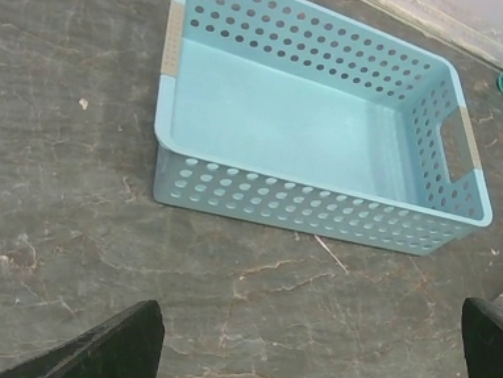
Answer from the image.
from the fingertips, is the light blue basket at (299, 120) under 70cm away Yep
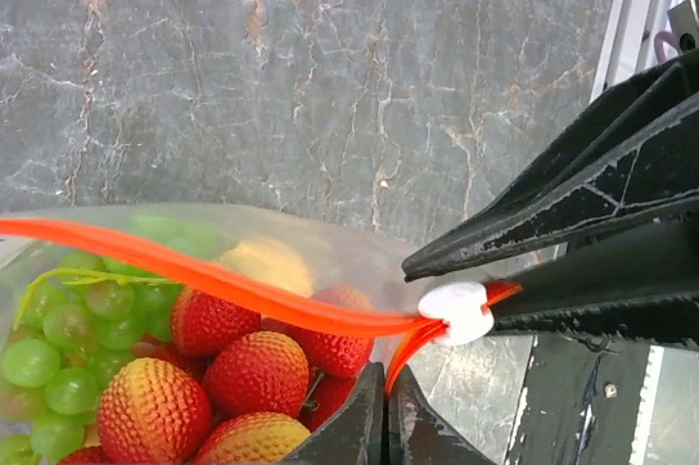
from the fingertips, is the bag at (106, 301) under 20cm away Yep
